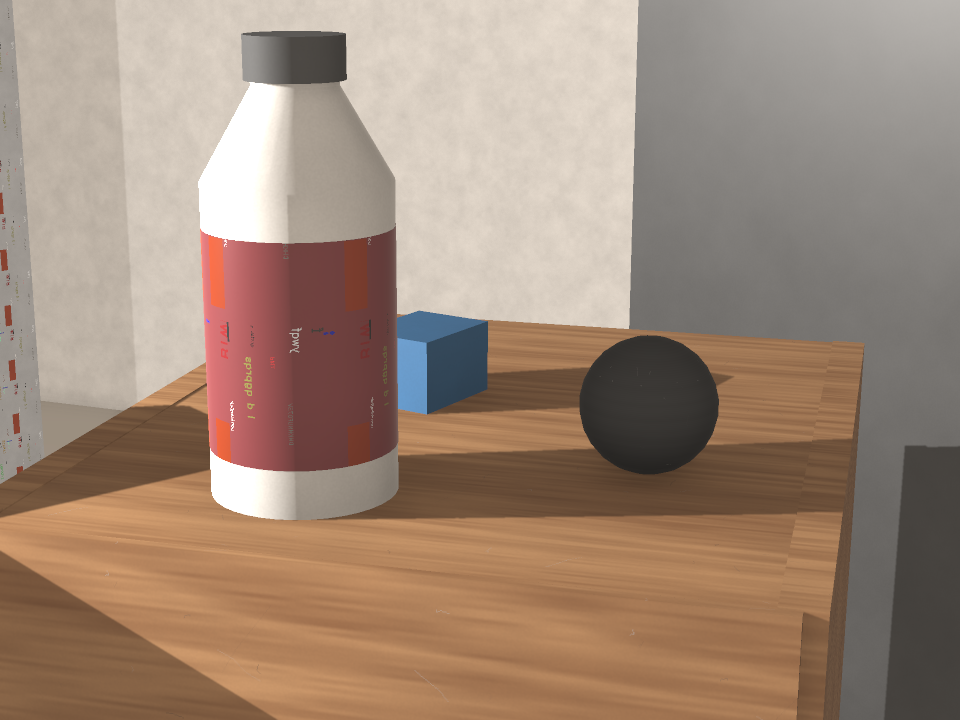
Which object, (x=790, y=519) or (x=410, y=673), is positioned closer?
(x=410, y=673)

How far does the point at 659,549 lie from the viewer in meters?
0.44

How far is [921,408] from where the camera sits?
870mm

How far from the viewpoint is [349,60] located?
3.85m

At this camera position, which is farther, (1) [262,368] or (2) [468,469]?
(2) [468,469]

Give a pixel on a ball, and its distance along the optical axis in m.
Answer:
[649,404], 0.479 m

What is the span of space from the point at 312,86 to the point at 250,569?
136 millimetres

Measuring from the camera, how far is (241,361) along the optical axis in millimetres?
454

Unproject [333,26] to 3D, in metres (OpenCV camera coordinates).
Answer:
(-0.356, -0.809, 3.839)

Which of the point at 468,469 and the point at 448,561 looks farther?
the point at 468,469

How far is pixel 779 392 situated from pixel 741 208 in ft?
1.15

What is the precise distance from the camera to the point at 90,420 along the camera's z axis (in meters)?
4.24

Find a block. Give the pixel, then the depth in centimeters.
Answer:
[440, 360], 56.8 centimeters

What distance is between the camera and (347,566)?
428 mm

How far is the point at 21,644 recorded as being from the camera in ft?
1.51

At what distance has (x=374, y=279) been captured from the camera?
0.46m

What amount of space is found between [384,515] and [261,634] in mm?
52

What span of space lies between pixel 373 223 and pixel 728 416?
174 millimetres

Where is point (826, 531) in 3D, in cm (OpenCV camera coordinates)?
(9.9, 4.9, 45.4)
